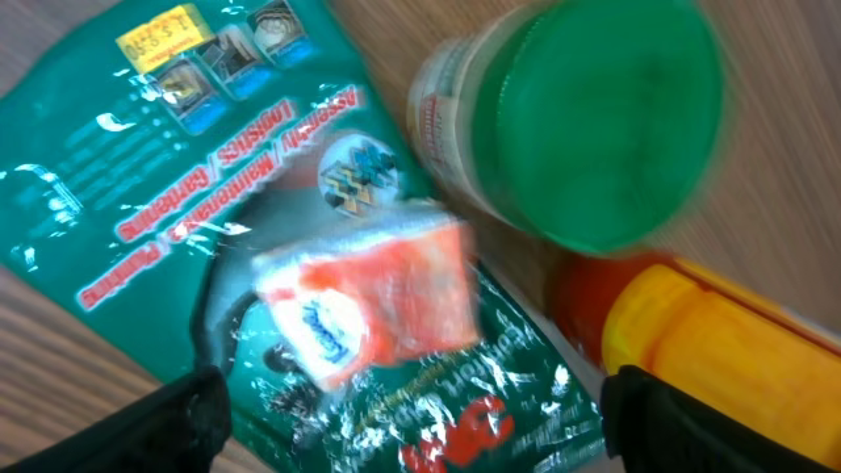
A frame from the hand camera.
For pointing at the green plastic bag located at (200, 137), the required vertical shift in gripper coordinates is up.
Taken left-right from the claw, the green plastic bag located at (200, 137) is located 7.1 centimetres left.
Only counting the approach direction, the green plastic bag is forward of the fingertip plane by 6.7 centimetres.
